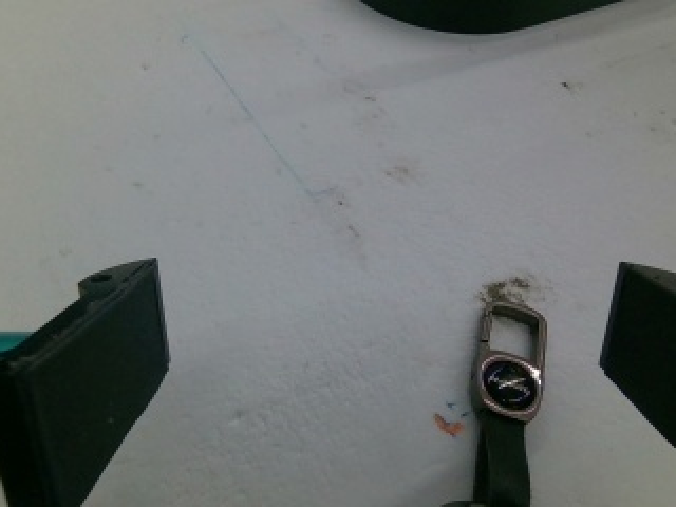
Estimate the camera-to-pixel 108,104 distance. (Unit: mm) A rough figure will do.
226 millimeters
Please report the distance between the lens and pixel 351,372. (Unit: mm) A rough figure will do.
150 millimeters
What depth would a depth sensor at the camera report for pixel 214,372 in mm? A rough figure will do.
147 millimeters
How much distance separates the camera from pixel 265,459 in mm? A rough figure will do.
133 millimeters
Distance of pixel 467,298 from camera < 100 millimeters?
no
